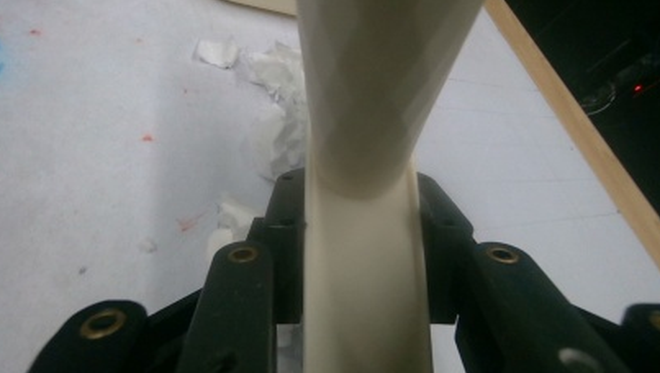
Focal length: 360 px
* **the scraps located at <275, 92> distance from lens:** 0.194 meters
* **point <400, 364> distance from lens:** 0.071 meters
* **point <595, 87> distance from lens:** 1.458 meters
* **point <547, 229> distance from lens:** 0.224 meters
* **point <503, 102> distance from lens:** 0.284 meters
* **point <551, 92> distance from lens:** 0.363 meters
